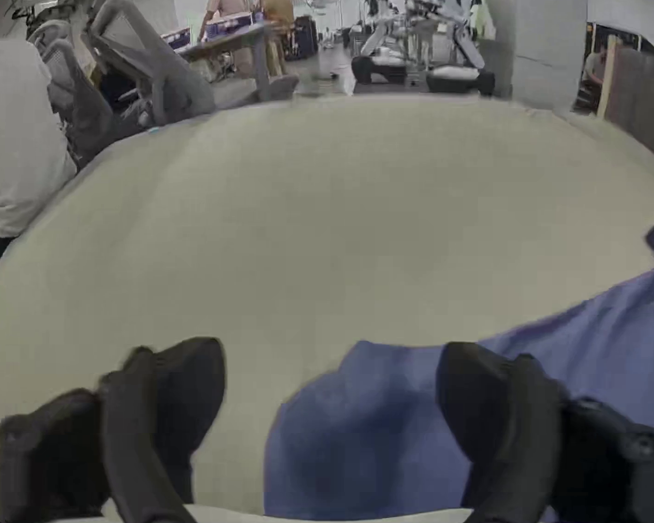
1. The spot at 474,117 vs the spot at 335,283: is the first one farther from the camera? Answer yes or no.
yes
2. So how far away from us is the spot at 394,414 in this picture?
13.6 centimeters
3. Need depth of the spot at 428,35 from the camera.
224.0 centimeters
4. Between the spot at 393,424 and the spot at 402,43, which is nearer the lens?
the spot at 393,424
5. Quick one: depth of the spot at 499,259?
20.1 centimeters
